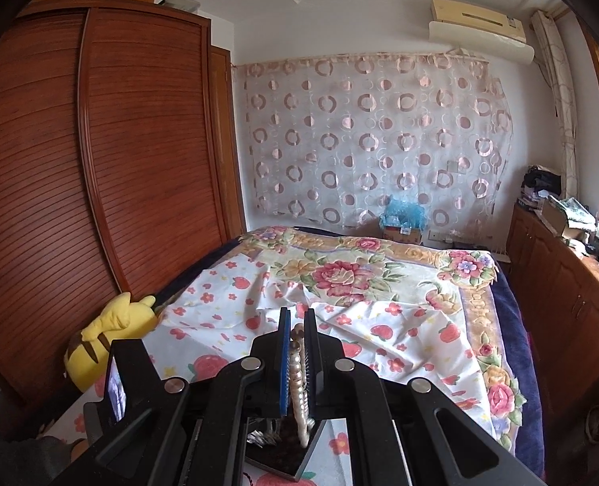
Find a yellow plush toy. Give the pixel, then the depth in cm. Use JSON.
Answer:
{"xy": [107, 338], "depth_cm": 52.0}

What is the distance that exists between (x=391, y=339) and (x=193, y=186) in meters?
1.116

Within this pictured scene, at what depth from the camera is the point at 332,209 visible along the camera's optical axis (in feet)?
6.937

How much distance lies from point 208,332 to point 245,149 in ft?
6.234

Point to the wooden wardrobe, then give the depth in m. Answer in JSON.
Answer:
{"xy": [99, 166], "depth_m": 0.642}

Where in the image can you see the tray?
(298,461)

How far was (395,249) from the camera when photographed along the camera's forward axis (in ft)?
4.093

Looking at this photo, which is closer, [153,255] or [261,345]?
[261,345]

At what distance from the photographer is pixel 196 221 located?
1.193 metres

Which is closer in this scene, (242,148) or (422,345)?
(422,345)

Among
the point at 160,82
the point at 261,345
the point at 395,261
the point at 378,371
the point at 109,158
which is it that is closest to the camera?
the point at 261,345

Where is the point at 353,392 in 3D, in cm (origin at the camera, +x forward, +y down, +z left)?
(6.5, 4.6, -1.7)

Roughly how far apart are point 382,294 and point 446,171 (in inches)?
50.49

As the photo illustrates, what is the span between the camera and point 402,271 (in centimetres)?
109.4

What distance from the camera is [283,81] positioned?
5.831 feet

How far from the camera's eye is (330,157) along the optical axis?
193.0cm

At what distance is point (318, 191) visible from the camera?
2095mm

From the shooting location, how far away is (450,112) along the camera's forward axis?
138.8cm

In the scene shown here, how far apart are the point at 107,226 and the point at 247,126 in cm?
170.7

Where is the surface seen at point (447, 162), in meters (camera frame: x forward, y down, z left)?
(1.564, -0.631, -1.128)
